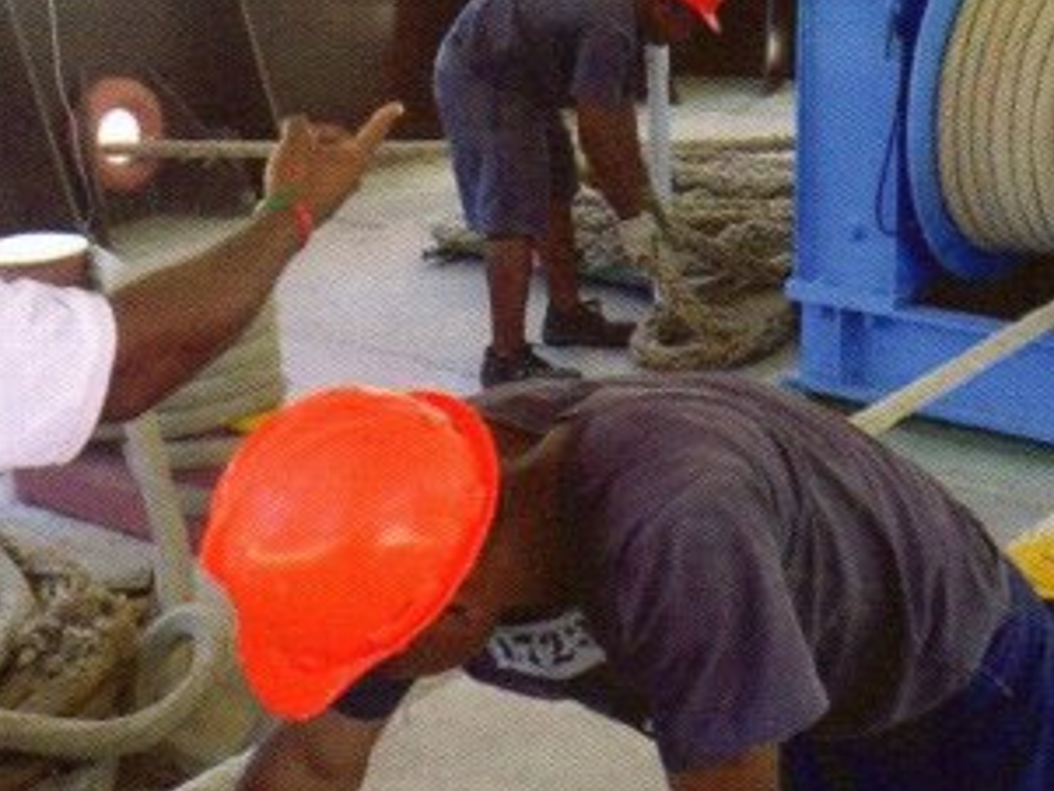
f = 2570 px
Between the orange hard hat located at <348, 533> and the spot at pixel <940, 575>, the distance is 0.66 m.
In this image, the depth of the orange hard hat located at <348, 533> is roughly 2.10 m.
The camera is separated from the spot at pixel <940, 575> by 2.50 m.
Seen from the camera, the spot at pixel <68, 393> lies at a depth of 2.10 m.
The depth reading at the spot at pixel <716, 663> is 2.21 m.
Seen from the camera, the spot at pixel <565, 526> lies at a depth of 2.30 m.
